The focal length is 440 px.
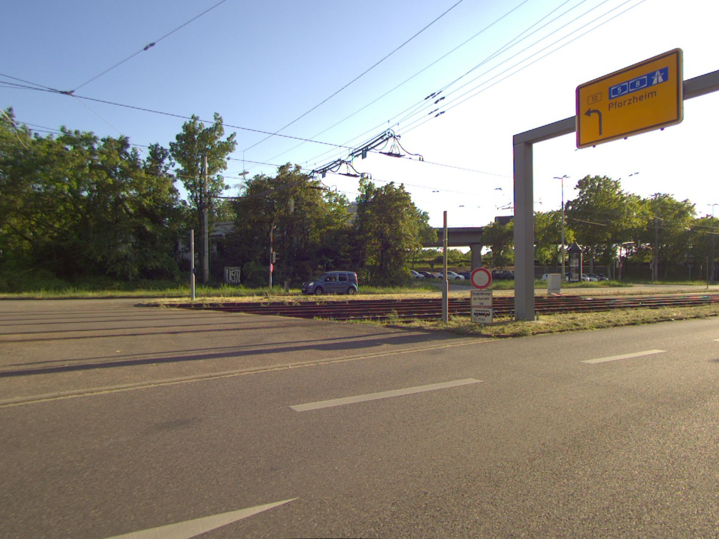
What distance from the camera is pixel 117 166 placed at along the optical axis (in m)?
36.8

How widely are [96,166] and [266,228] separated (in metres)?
18.6

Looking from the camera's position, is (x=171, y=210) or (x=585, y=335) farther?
(x=171, y=210)

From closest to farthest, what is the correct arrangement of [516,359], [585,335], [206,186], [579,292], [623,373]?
[623,373] < [516,359] < [585,335] < [579,292] < [206,186]

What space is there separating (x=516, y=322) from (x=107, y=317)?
39.8 ft

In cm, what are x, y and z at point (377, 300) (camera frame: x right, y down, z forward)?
(95, 157, 2357)

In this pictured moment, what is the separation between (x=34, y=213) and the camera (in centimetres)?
3118

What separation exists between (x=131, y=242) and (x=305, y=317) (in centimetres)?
2573

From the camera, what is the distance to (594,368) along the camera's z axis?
24.1ft

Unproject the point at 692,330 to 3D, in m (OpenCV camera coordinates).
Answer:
(9.25, 1.65, 12.83)

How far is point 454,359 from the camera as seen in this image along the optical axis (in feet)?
26.5

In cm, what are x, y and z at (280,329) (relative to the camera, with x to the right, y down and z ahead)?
(-202, 148, 1121)

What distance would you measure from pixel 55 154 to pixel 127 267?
8835mm

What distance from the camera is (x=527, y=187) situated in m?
14.6

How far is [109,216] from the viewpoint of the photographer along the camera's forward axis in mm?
36246

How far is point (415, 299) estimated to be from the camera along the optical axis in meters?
25.0

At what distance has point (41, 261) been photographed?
3273 cm

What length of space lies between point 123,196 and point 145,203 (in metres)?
2.77

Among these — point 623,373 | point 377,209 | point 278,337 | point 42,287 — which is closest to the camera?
point 623,373

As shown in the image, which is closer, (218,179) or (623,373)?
(623,373)

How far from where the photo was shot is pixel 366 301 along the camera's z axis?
76.4 ft

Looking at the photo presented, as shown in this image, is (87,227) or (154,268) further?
(154,268)

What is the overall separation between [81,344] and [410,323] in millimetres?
8232
